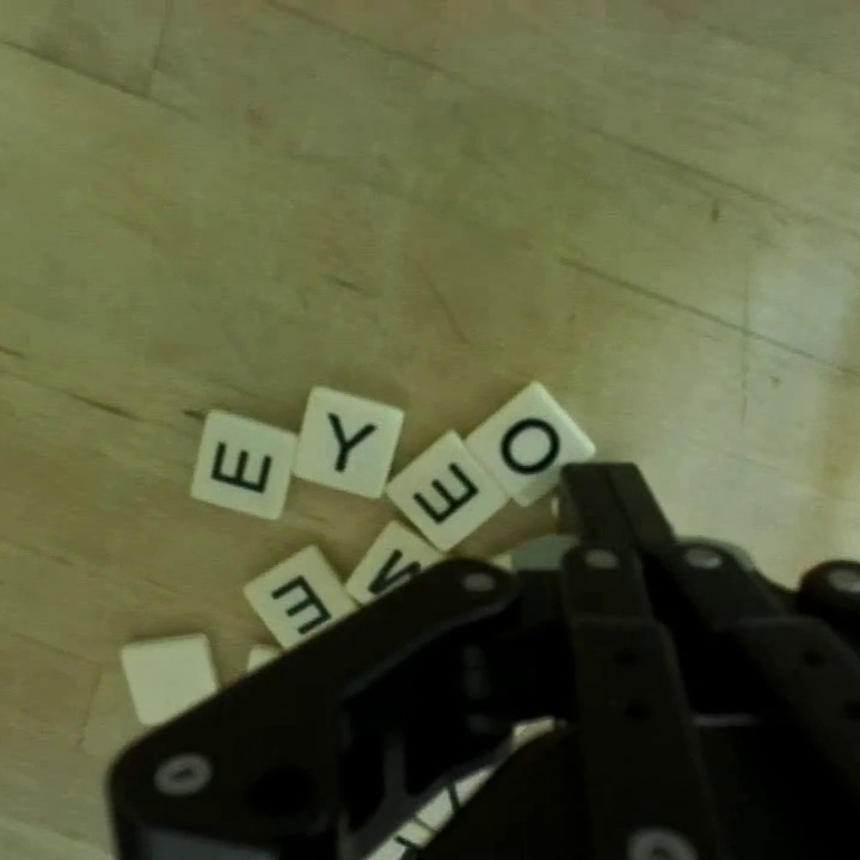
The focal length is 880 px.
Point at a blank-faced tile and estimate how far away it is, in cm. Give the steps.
Pixel: (170, 677)
Edges: (127, 688), (214, 666)
Span in pixels = sqrt((214 - 127)**2 + (688 - 666)**2) = 90 px
Actual span ~ 2.0 cm
Distance from the camera = focal length * actual span / span in pixels = 880 * 2.0 / 90 = 19.6 cm
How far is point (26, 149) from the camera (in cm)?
16.6
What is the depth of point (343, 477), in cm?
17.5
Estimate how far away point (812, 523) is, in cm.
17.6
